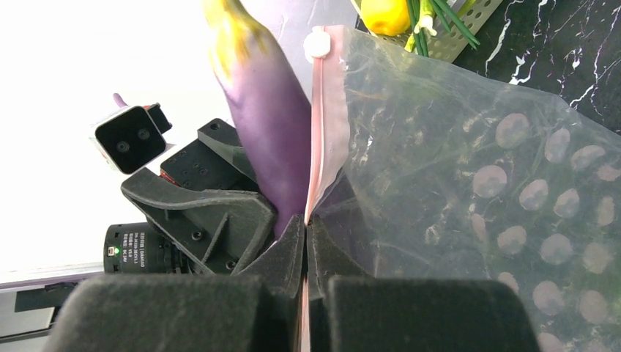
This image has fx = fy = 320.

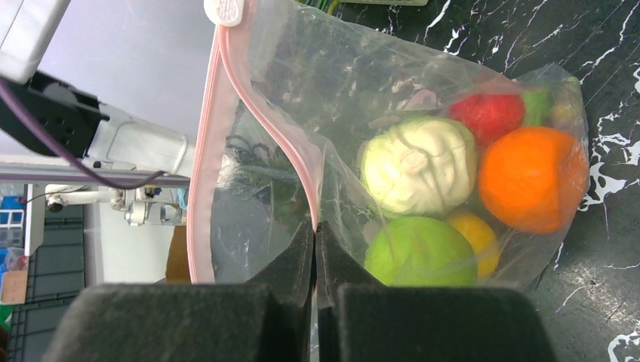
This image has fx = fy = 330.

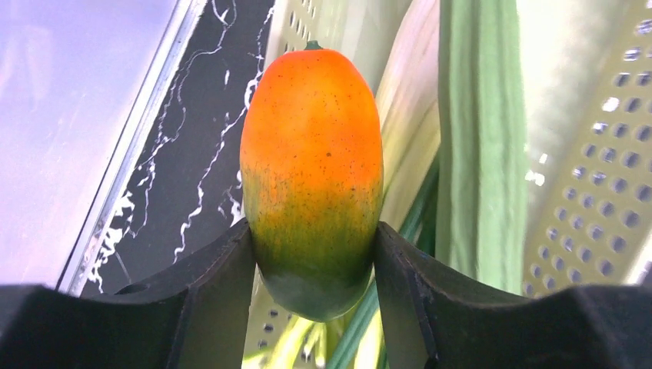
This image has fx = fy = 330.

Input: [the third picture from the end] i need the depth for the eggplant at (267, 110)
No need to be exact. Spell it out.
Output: fifteen centimetres
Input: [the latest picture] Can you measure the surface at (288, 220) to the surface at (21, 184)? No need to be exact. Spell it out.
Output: twenty-three centimetres
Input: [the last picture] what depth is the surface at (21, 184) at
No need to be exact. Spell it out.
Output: twenty-three centimetres
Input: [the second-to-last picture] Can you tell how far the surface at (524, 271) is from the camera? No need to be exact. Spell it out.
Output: thirty-two centimetres
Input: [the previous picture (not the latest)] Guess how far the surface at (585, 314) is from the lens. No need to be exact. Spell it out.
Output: twenty-eight centimetres
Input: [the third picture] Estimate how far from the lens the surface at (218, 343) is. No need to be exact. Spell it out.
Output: nine centimetres
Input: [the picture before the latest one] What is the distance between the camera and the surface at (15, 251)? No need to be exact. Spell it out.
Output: one hundred eighty-eight centimetres
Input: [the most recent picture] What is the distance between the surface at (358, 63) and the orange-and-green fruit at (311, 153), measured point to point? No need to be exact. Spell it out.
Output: fifteen centimetres
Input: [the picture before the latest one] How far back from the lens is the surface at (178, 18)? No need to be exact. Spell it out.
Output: sixty-three centimetres
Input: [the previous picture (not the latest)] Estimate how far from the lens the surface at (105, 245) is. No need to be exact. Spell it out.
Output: two hundred twenty-nine centimetres
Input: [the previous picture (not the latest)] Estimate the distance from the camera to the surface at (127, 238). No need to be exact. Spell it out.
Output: two hundred thirty-nine centimetres
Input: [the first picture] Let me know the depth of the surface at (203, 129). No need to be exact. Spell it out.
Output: twenty-five centimetres
